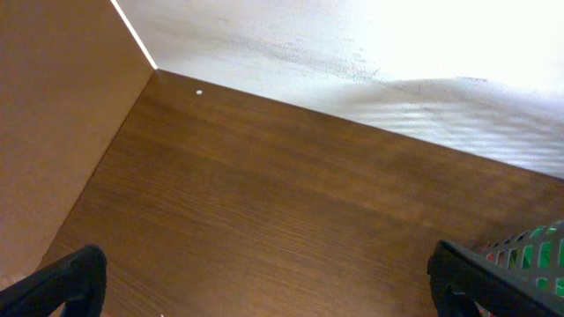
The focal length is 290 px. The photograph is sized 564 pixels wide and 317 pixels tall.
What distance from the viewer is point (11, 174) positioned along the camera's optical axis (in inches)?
14.65

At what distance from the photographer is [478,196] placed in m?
0.47

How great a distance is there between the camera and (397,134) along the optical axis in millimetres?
514

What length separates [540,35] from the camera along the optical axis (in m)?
0.28

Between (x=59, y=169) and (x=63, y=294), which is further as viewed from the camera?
(x=59, y=169)

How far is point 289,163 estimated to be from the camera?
0.50 m

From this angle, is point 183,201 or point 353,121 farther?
point 353,121

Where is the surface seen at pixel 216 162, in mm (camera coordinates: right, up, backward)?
(-118, -6, -503)

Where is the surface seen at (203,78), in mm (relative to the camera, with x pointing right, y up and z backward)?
(-160, 160, -569)

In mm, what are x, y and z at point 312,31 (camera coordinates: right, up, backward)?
(38, 166, -371)

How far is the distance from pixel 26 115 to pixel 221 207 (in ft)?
0.95

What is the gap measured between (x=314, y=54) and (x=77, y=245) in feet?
1.56

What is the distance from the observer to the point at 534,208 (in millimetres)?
459

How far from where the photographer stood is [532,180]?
0.48m

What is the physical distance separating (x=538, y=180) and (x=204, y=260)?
567 mm

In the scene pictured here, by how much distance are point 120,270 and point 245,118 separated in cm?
32.3

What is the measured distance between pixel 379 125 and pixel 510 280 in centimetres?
46.8

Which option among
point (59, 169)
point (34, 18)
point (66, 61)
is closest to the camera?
point (34, 18)

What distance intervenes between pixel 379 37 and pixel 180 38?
1.053 ft

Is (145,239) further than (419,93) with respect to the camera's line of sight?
Yes

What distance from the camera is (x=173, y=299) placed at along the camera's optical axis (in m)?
0.42

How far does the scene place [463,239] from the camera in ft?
1.46

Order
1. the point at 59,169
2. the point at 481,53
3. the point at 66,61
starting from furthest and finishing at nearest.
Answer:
the point at 59,169
the point at 66,61
the point at 481,53
